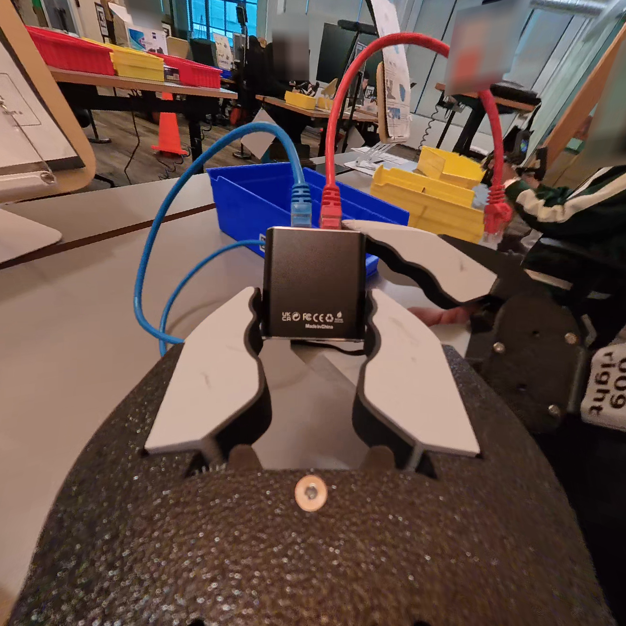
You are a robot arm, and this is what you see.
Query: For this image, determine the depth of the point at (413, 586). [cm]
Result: about 3.9 centimetres
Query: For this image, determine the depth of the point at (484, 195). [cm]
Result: about 109.2 centimetres
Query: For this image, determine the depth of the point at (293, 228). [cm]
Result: about 13.3 centimetres
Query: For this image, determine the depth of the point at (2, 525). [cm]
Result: about 16.5 centimetres
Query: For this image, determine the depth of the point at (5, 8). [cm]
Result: about 27.8 centimetres
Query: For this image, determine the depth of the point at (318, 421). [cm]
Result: about 25.5 centimetres
